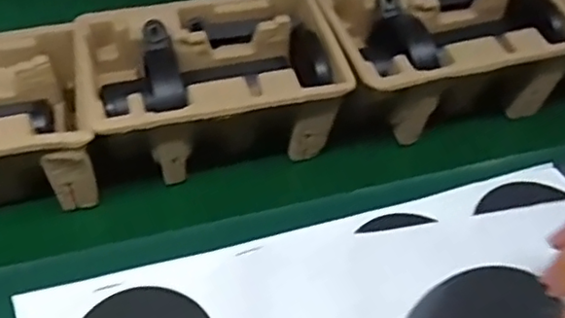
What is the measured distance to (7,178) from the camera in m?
0.55

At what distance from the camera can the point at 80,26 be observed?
1.851 ft

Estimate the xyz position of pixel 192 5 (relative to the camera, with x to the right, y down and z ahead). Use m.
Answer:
(-0.085, -0.144, 0.595)

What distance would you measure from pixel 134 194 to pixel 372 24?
287 millimetres

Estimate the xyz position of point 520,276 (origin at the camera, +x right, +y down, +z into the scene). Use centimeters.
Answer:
(14.6, 7.3, 39.7)

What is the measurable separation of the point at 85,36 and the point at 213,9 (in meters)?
0.12

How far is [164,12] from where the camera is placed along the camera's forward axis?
22.92 inches

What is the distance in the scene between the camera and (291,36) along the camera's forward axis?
59.8 cm

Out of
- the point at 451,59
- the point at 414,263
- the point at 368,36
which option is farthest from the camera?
the point at 368,36

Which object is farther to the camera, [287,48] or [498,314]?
[287,48]

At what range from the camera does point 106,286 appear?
1.364ft

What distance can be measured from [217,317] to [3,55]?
1.065 ft

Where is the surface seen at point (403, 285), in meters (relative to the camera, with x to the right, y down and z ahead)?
(0.080, 0.085, 0.429)

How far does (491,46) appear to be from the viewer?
569mm

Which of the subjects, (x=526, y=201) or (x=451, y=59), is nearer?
(x=526, y=201)

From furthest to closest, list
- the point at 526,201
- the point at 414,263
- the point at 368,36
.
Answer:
the point at 368,36, the point at 526,201, the point at 414,263

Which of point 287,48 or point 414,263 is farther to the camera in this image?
point 287,48

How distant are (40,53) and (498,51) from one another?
0.41 meters

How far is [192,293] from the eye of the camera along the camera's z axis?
41.3 centimetres

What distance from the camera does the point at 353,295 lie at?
1.385 ft

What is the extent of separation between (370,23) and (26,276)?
1.326 ft

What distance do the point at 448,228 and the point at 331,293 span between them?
103 millimetres

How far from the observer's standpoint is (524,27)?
2.023 ft
